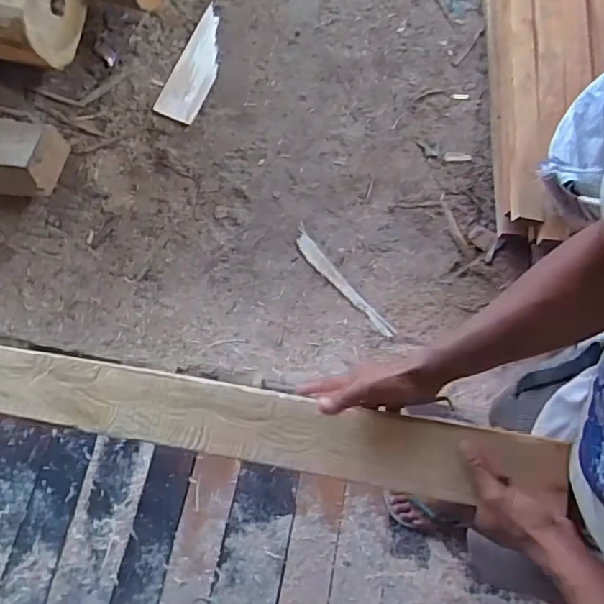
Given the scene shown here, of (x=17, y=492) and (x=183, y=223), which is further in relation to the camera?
(x=183, y=223)

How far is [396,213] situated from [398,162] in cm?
16.9

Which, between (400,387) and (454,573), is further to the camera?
(454,573)

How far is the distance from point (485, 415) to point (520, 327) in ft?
3.512

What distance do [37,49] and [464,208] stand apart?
133.3 cm

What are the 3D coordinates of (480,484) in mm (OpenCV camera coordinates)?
(192, 197, 577)

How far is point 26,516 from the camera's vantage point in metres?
1.468

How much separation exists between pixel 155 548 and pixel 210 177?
1.143 m

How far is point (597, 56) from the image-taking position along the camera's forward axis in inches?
67.97

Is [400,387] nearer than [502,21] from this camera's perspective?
Yes

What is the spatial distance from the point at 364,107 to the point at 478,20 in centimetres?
52.5

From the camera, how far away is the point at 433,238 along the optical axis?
1.710 metres

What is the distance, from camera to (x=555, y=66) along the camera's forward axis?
1679 mm

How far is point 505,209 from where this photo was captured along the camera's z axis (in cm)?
157.5

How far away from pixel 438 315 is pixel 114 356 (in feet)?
3.260

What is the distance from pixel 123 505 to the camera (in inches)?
58.06

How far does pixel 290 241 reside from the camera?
5.692ft

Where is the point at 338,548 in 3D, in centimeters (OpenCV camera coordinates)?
(9.5, 64.1, 139.7)

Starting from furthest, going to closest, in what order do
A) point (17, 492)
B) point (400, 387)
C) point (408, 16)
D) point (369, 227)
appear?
1. point (408, 16)
2. point (369, 227)
3. point (17, 492)
4. point (400, 387)

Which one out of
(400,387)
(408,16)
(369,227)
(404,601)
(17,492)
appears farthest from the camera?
(408,16)

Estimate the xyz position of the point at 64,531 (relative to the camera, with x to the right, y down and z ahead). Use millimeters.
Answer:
(-641, 620, 1448)

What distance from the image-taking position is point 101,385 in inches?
25.57

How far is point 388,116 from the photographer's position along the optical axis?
1.812 m
